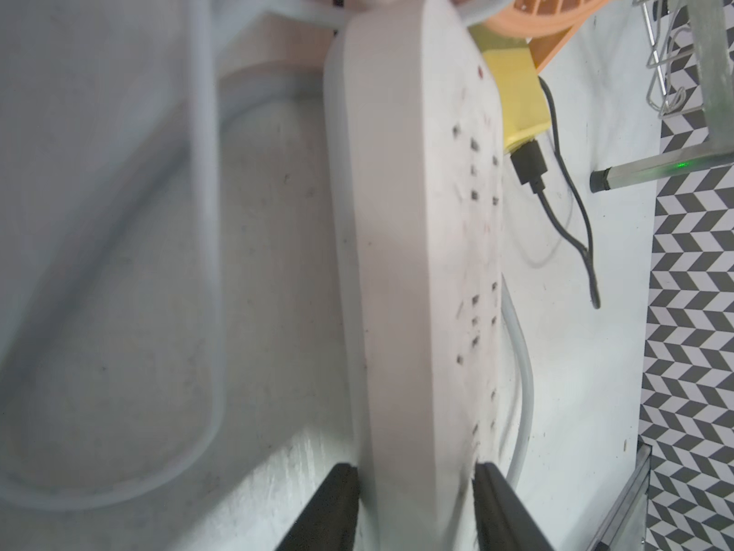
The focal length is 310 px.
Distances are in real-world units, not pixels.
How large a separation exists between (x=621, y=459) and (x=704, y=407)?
141 mm

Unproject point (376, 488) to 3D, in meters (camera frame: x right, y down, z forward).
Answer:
(0.003, 0.050, 0.077)

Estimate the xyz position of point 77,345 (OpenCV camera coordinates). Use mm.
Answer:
(-70, 16, 77)

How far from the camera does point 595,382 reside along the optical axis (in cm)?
32.4

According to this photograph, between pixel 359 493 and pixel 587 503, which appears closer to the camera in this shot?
pixel 359 493

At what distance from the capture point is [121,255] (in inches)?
3.16

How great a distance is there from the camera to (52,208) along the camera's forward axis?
0.239ft

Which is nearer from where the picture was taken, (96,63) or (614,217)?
(96,63)

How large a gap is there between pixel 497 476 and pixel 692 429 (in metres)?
0.614

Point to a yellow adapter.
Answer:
(511, 96)

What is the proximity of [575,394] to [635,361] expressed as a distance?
26.5 cm

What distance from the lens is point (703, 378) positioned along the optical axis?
1.396ft

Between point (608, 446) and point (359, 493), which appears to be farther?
point (608, 446)

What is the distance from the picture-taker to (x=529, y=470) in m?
0.238

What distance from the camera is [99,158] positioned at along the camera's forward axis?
0.251ft

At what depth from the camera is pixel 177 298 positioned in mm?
88

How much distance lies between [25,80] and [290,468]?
4.98 inches

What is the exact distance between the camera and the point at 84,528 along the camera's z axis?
8.2 cm
